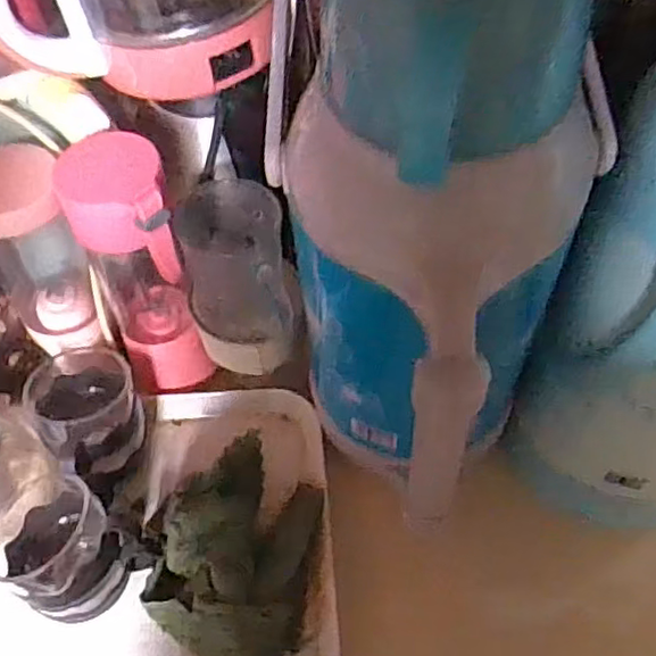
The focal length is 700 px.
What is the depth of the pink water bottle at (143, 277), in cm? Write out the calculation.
Edges: (96, 133), (164, 392)
Physical size ≈ 20.5 cm
Size in pixels = sqrt((164 - 96)^2 + (392 - 133)^2) = 268 px
Depth = focal length * physical size / size in pixels = 700 * 20.5 / 268 = 53.5 cm
